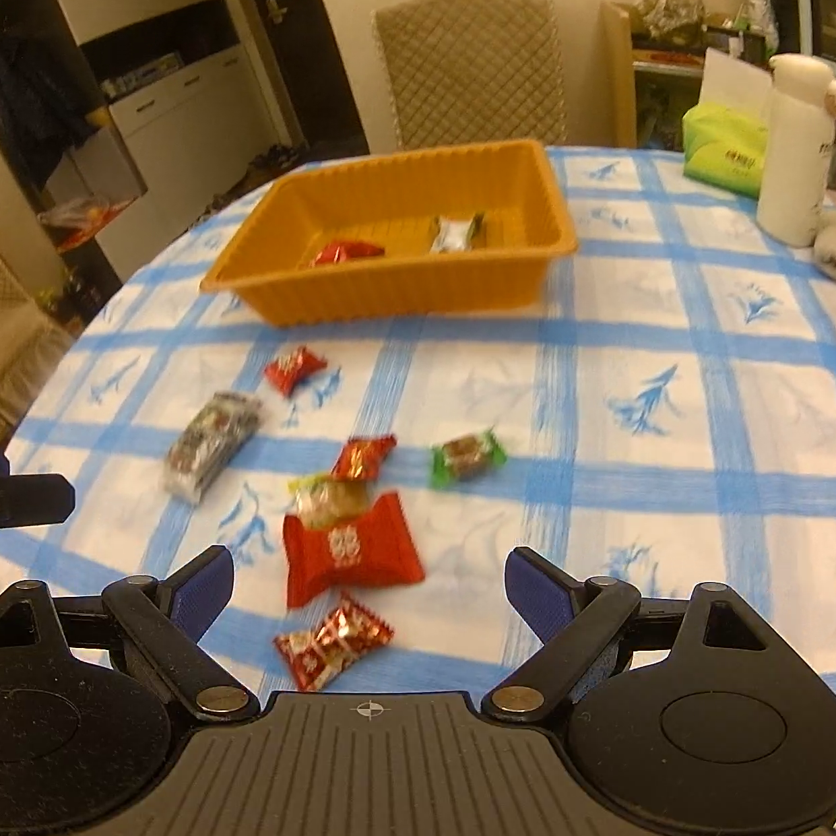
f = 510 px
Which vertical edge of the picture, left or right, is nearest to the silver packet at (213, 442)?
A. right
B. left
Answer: B.
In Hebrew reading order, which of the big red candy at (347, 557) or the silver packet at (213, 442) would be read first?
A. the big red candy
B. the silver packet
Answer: A.
